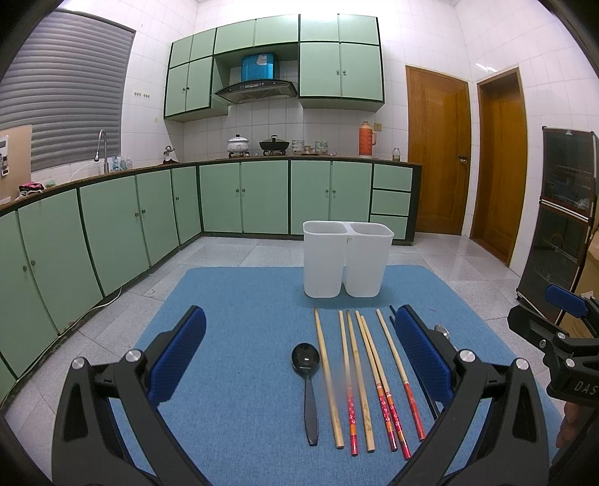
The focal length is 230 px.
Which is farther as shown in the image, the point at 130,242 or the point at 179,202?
the point at 179,202

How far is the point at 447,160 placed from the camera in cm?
218.6

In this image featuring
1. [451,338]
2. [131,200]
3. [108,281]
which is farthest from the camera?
[131,200]

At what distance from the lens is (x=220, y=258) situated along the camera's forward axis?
69.47 inches

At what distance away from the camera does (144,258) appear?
1380mm

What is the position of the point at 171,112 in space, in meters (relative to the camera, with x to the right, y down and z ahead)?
(-1.431, -1.480, 1.931)

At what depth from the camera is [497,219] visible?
1.89 meters

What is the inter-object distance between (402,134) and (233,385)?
269.5cm

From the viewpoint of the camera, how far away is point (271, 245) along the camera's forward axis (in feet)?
6.80

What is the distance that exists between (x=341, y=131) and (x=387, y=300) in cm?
231.3

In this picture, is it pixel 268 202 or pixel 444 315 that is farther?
pixel 268 202

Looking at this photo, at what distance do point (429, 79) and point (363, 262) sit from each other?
2.86 metres

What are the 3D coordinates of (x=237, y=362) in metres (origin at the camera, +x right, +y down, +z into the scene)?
(-0.080, 0.146, 0.256)

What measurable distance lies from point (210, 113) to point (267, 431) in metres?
2.77

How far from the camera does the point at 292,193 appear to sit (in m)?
2.04

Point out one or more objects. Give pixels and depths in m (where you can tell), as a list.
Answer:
- white two-compartment holder (346, 260): 0.379 m
- blue mat (243, 374): 0.239 m
- dark glass cabinet (558, 221)
- black spoon (307, 381): 0.228 m

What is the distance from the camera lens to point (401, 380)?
222mm

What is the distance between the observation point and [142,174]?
128.0cm
